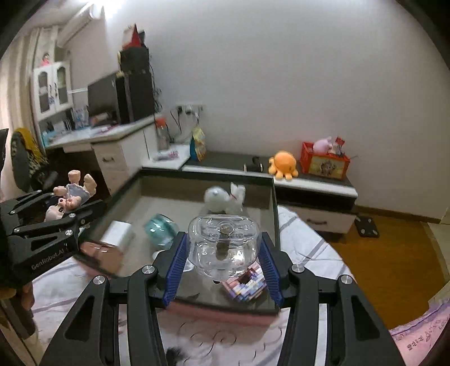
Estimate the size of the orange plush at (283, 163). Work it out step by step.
True span ~ 17.2 cm
Edges: (282, 179), (284, 150)
Apparent span = sqrt((284 - 282)**2 + (179 - 150)**2) = 29 px
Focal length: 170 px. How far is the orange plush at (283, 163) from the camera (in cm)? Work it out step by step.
Depth = focal length * true span / apparent span = 170 * 17.2 / 29 = 100.8 cm
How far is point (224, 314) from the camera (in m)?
0.135
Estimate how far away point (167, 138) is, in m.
1.278
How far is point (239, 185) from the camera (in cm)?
28.6
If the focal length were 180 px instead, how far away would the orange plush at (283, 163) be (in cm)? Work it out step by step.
Depth = focal length * true span / apparent span = 180 * 17.2 / 29 = 106.8 cm
